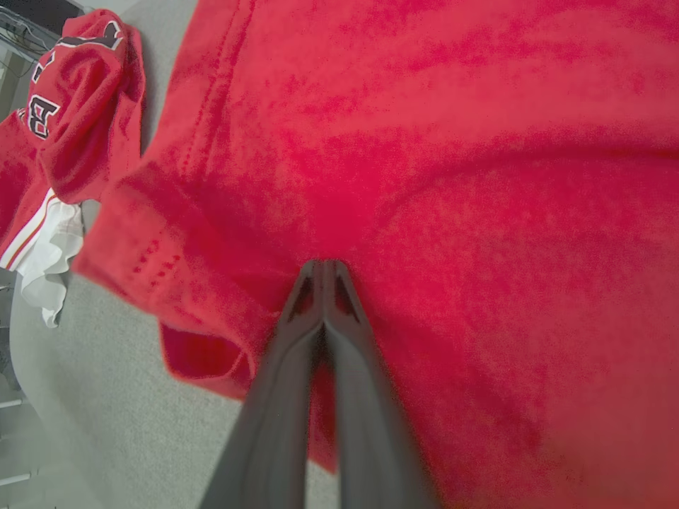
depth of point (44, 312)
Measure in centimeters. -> 31.2 cm
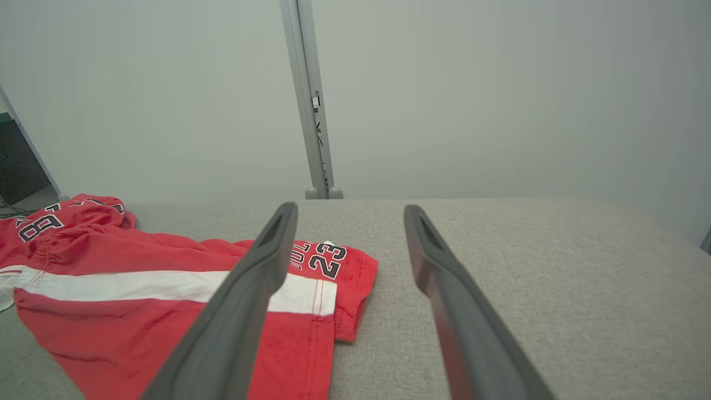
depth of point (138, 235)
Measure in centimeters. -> 30.0 cm
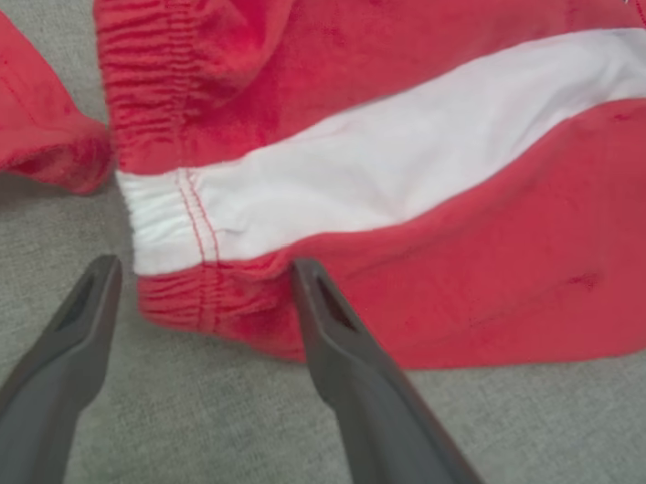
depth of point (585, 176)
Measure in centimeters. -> 17.7 cm
